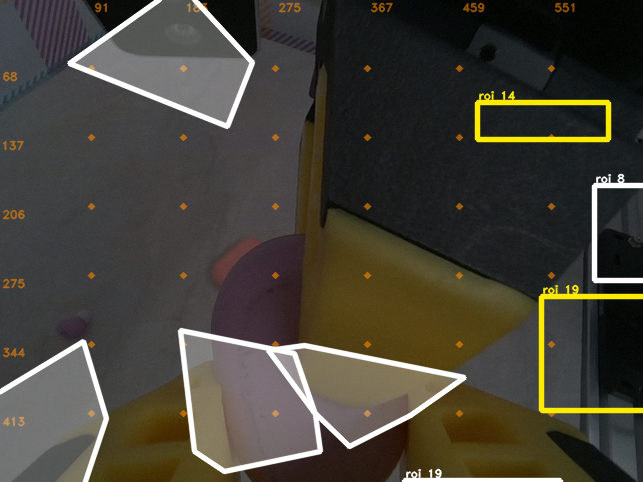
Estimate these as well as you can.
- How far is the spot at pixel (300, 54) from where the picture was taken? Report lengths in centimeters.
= 61.6
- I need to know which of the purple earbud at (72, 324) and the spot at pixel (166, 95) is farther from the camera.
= spot at pixel (166, 95)
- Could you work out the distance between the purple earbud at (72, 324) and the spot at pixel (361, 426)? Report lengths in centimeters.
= 33.5
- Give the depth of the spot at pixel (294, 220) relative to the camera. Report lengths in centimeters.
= 43.1
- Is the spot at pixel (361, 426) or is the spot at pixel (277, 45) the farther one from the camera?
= spot at pixel (277, 45)
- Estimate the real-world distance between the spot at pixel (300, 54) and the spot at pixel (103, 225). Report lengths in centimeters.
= 40.0
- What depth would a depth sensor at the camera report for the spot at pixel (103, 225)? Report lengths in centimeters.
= 40.4
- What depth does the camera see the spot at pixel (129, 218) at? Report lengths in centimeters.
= 41.1
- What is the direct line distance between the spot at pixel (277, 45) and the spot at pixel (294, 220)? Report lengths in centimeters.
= 34.9
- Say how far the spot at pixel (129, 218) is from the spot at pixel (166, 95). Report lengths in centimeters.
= 21.0
